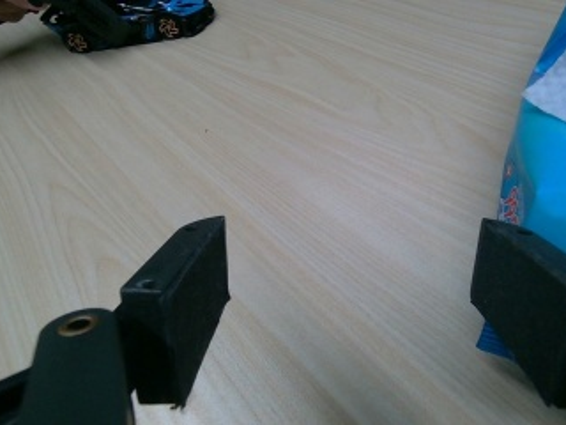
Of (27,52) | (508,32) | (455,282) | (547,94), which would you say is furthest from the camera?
(27,52)

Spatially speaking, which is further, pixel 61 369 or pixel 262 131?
pixel 262 131

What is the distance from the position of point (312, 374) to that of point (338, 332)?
0.019 meters

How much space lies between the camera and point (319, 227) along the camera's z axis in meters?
0.183

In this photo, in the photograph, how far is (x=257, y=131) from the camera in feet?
0.794

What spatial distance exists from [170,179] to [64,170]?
0.081m

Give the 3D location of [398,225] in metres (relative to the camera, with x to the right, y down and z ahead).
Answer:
(0.053, 0.006, 0.173)

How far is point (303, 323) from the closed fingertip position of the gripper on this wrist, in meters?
0.057

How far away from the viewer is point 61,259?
20.6 centimetres

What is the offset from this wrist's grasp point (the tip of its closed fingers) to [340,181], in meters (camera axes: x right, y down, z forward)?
(0.013, -0.023, 0.088)

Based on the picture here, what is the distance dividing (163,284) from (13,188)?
9.51 inches

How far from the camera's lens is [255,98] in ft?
0.877

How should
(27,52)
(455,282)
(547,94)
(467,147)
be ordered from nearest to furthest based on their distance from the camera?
(547,94) → (455,282) → (467,147) → (27,52)

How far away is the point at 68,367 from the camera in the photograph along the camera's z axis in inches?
2.23

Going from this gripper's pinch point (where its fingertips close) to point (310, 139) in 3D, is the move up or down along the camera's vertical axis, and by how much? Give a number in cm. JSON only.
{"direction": "up", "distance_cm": 5.0}

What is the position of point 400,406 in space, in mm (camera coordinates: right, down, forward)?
(40, 65, 126)

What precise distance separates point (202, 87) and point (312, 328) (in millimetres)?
210

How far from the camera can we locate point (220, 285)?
9.6cm

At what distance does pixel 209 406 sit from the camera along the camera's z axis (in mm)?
141

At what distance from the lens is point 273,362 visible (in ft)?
0.479

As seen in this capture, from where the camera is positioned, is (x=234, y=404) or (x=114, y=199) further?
(x=114, y=199)

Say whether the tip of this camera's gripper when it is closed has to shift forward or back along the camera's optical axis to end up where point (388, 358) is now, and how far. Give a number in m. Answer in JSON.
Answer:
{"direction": "forward", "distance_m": 0.026}

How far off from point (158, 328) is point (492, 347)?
9.0 cm

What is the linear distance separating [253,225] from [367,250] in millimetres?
58

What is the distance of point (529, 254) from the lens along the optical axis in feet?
0.239

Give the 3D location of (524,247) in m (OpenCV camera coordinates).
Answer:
(0.050, 0.007, 0.076)

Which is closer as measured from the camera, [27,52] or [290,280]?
[290,280]
